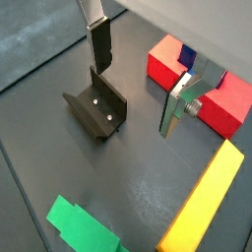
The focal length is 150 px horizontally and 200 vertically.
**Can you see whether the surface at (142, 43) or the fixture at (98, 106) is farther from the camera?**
the surface at (142, 43)

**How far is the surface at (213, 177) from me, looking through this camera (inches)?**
10.4 in

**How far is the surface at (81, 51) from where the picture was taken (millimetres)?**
473 mm

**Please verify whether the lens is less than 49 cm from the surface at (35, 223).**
yes

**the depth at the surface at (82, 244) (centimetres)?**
16.7 cm

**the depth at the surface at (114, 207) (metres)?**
0.279 m

